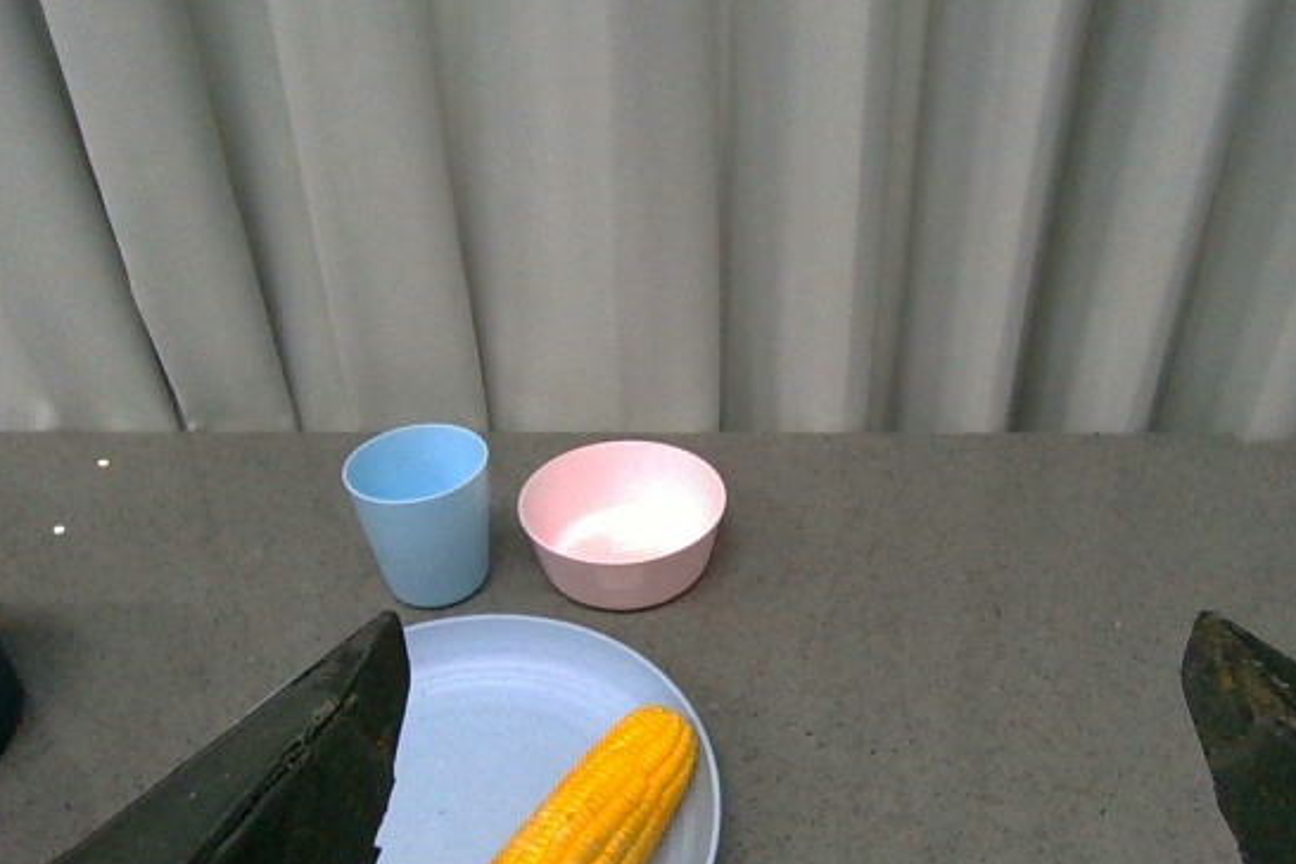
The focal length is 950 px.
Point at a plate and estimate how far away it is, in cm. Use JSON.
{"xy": [513, 691], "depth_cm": 47.4}
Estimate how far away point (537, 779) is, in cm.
42.9
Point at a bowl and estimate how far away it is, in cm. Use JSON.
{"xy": [618, 513], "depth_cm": 60.9}
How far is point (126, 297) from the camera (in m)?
0.658
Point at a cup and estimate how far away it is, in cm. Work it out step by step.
Position in the image: (418, 478)
Endpoints: (415, 426), (415, 606)
Span in pixels = 606 - 426 = 180 px
Real span ≈ 10.5 cm
Distance = focal length · real span / span in pixels = 950 · 10.5 / 180 = 55.4 cm
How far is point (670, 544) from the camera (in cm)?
58.7
